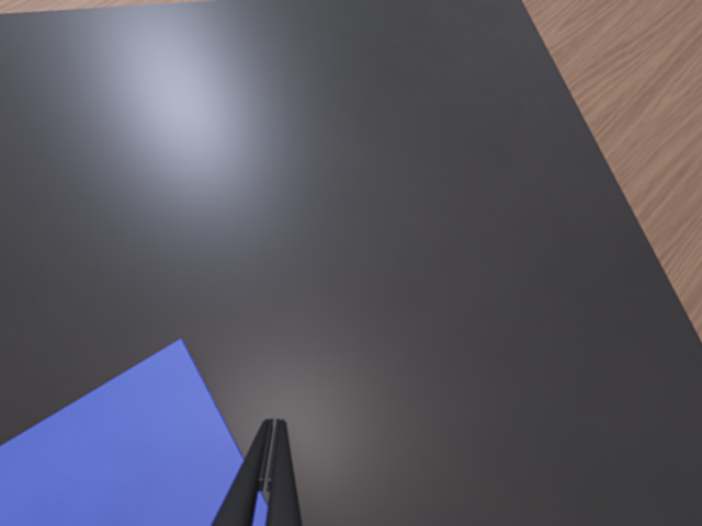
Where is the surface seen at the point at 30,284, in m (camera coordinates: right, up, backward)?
(-0.133, -0.009, -0.144)

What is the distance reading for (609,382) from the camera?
0.500ft

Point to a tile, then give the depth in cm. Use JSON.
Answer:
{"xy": [114, 457], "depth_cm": 12.1}

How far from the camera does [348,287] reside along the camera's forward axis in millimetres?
157

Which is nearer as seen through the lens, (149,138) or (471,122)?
(149,138)

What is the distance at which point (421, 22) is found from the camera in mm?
228

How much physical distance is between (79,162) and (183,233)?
0.067m

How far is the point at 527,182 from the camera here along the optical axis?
7.37 inches

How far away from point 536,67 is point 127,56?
9.02 inches

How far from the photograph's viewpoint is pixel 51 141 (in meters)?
0.172

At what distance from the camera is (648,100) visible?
0.220m

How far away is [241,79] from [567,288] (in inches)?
7.45

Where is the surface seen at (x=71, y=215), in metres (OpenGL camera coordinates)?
(-0.126, 0.022, -0.157)

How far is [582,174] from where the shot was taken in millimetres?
192

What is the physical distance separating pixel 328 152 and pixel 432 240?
0.217 feet

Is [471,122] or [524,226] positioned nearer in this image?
[524,226]

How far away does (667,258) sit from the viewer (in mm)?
180
